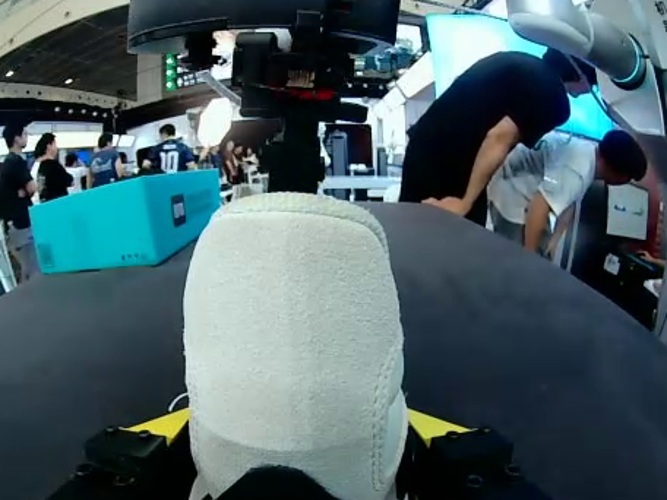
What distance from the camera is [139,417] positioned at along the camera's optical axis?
5.35 inches

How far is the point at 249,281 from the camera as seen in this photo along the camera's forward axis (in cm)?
6.4

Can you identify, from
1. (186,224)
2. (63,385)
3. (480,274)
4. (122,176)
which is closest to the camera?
(63,385)

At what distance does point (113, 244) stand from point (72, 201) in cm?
11.5

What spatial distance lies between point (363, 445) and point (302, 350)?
0.085 ft

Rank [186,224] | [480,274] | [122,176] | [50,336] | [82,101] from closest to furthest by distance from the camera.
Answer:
[50,336]
[480,274]
[186,224]
[122,176]
[82,101]

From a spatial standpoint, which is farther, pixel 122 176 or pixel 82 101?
pixel 82 101

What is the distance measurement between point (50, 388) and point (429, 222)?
0.741 meters

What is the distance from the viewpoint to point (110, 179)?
2.632 meters

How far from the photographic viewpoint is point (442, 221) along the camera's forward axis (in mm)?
739

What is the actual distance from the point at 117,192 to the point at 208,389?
17.59 inches

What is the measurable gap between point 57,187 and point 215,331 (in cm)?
279.9

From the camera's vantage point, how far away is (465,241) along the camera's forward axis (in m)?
0.548

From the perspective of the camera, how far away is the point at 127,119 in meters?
5.781

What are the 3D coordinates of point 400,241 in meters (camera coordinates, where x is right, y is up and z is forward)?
(0.116, 0.016, 0.532)

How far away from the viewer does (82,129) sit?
5133 mm

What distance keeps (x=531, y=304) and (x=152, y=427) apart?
352 mm

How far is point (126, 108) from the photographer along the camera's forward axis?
18.852 feet

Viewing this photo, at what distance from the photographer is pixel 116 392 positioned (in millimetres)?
153

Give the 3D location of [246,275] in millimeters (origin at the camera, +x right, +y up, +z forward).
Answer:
(-19, -5, 65)

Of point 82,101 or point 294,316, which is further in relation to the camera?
point 82,101

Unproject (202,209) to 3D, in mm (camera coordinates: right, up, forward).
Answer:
(-276, 92, 617)
